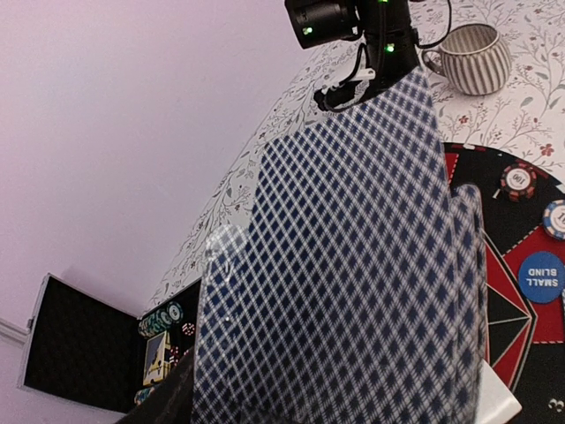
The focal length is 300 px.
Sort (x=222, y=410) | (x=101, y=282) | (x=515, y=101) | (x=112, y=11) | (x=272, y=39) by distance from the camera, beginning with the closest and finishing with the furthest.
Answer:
(x=222, y=410) < (x=515, y=101) < (x=112, y=11) < (x=101, y=282) < (x=272, y=39)

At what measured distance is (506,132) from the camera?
0.929 ft

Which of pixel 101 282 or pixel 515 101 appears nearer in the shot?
pixel 515 101

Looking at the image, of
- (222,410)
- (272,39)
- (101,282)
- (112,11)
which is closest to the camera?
(222,410)

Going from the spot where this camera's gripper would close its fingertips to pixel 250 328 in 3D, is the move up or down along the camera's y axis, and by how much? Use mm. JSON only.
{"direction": "up", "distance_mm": 21}

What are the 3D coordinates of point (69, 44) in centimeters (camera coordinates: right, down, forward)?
(-38.9, -30.3, 40.5)

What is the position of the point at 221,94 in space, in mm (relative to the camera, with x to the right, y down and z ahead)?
(-129, -250, 619)

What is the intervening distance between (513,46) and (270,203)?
0.50 meters

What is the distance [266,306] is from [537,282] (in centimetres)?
26.3

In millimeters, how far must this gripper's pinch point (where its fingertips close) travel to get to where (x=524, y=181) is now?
292

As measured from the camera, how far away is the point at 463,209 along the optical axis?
51 millimetres

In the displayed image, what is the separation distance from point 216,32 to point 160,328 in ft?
2.00

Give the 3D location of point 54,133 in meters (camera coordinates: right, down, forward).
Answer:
(-0.411, -0.136, 0.431)

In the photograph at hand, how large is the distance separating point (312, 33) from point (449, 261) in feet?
0.93

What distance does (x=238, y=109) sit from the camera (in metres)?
0.65

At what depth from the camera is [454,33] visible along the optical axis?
0.32m

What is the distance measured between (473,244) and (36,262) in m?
0.65

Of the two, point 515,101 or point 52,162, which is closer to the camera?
point 515,101

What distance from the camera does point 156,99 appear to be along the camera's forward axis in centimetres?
53.8

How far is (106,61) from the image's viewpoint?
1.503ft

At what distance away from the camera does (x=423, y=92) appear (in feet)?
0.21

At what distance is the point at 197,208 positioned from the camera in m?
0.64

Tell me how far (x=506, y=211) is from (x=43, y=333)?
63.3 centimetres

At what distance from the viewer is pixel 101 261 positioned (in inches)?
20.83

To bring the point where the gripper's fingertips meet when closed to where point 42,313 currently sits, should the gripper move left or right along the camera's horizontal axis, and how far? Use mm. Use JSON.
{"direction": "left", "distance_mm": 378}

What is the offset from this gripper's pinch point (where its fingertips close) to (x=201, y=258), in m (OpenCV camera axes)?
(-0.149, 0.043, 0.461)

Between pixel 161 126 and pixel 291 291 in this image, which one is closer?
pixel 291 291
